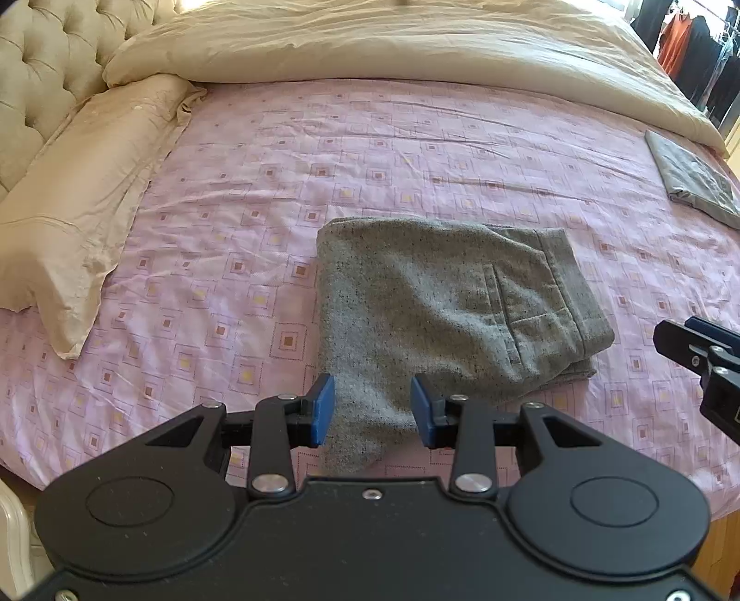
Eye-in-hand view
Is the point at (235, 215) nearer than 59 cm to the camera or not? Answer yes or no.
yes
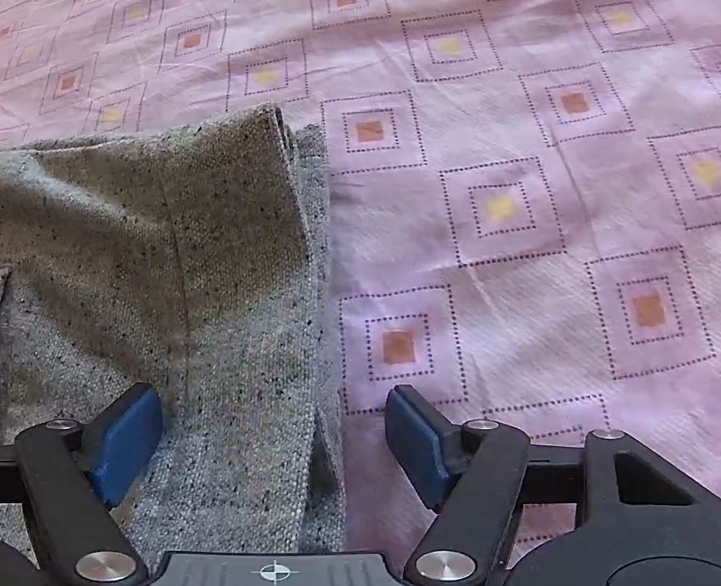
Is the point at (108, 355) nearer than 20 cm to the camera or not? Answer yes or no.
yes
